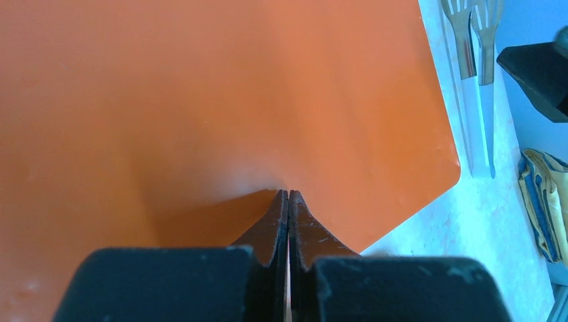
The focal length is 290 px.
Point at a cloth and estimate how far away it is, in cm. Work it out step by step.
Position in the image: (543, 171)
Edges: (543, 152), (543, 253)
Size in the image = 253 - 152 = 101 px
Physical size ≈ 18.7 cm
Depth = focal length × physical size / size in the image = 290 × 18.7 / 101 = 53.7 cm
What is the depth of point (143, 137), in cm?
11.6
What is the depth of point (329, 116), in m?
0.17
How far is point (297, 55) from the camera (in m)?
0.16
